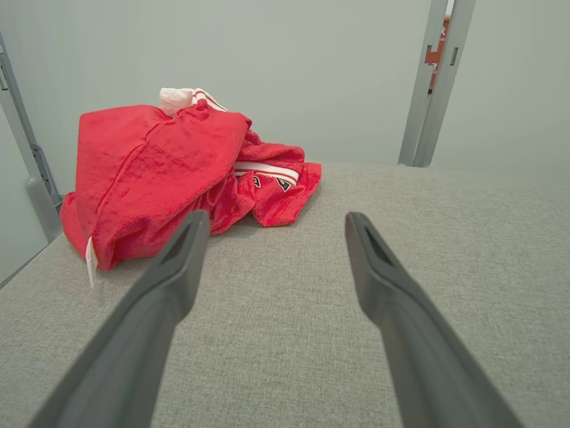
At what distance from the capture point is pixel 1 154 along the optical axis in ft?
1.922

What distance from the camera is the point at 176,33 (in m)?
0.690

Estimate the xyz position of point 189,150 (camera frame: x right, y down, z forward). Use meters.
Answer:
(-0.084, -0.056, 0.284)

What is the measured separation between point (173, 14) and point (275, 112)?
0.302m

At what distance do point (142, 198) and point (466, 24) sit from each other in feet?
2.290

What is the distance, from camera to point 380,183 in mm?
418

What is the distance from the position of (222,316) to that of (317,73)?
0.612m

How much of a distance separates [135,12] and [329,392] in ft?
2.625

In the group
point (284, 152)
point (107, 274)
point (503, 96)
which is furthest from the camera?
point (503, 96)

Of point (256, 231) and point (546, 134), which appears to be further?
point (546, 134)

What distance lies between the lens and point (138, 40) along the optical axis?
70.2 centimetres

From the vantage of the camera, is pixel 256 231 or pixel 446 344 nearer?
pixel 446 344

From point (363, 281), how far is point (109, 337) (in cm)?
6.1

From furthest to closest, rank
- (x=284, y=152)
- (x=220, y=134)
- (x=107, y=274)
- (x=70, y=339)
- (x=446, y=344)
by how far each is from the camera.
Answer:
(x=284, y=152), (x=220, y=134), (x=107, y=274), (x=70, y=339), (x=446, y=344)

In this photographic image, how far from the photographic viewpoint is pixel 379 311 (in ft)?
0.270

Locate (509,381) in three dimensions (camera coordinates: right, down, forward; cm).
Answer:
(14.0, 10.4, 21.0)

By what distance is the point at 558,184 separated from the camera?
0.435 meters

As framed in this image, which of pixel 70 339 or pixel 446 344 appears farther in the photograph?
pixel 70 339

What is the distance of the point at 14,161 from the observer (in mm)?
613

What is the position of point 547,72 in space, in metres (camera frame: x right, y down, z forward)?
(0.525, -0.283, 0.658)

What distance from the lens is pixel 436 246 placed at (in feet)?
1.020

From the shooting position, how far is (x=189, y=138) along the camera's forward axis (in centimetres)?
29.1

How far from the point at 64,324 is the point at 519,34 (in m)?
0.850
